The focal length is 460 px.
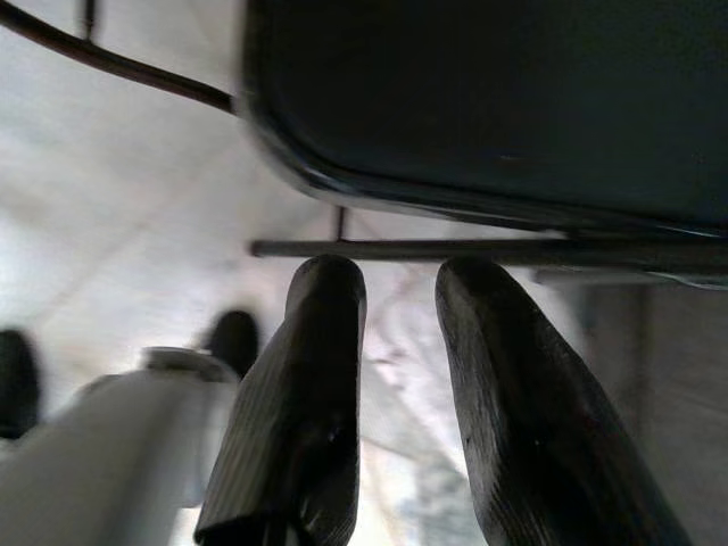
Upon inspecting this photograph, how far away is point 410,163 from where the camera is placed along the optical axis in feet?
0.916

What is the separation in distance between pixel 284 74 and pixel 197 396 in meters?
0.202

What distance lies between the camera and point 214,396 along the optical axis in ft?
1.015

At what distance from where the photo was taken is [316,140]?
0.273m

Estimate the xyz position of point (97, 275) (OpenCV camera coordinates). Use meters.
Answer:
(-0.355, 0.007, 0.606)

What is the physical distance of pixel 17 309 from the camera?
593mm

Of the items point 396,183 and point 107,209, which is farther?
point 107,209

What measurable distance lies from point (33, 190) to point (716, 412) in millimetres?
820

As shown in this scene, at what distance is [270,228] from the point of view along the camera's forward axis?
64.0cm

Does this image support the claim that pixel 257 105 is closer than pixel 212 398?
Yes

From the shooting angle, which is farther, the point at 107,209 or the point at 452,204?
the point at 107,209

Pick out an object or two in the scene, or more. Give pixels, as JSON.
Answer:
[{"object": "dark chair", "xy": [501, 102]}]

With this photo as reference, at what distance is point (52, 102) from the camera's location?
59.1cm

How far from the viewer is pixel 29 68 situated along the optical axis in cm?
58.5

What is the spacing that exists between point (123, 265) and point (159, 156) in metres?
0.154

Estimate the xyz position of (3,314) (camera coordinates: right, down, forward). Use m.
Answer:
(-0.467, 0.057, 0.591)

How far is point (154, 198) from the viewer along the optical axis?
0.614 meters

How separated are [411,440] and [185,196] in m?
0.477
